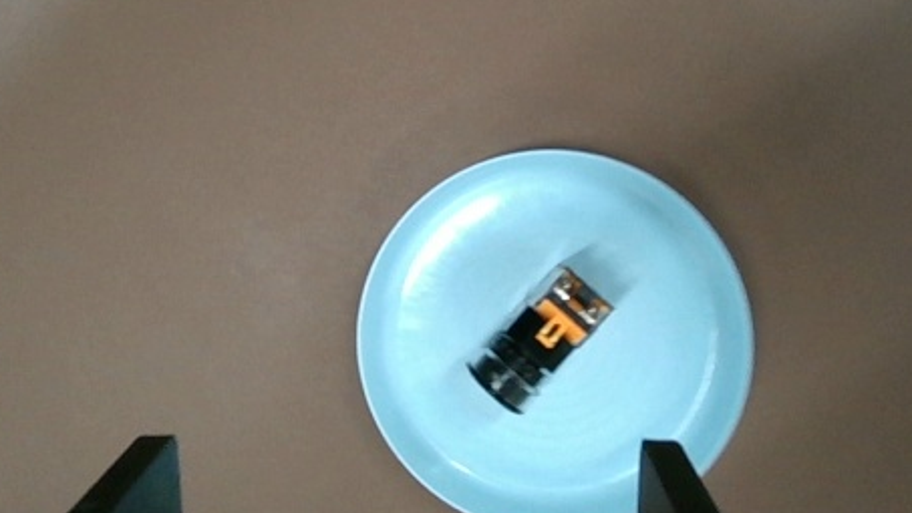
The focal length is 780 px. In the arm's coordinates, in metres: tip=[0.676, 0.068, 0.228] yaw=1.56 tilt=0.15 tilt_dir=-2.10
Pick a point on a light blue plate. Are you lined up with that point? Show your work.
Light blue plate: pixel (665, 371)
Going straight down, the gripper lands at: (496, 308)
Offset right in the picture ≈ 0.080 m
Offset up in the picture ≈ -0.030 m
Picture right, in the arm's axes = (cos(yaw), sin(yaw)) = (cos(1.56), sin(1.56)) = (0.011, 1.000)
Picture up, in the arm's axes = (-sin(yaw), cos(yaw)) = (-1.000, 0.011)
Move = offset right · picture right + offset up · picture up = 0.080 · (0.011, 1.000) + (-0.030) · (-1.000, 0.011) = (0.031, 0.080) m
New position = tip + move = (0.676, 0.068) + (0.031, 0.080) = (0.707, 0.148) m
Distance to move = √(0.031² + 0.080²) = 0.086 m
Lined up (within 0.02 m)? 0.086 ≥ 0.02, so no
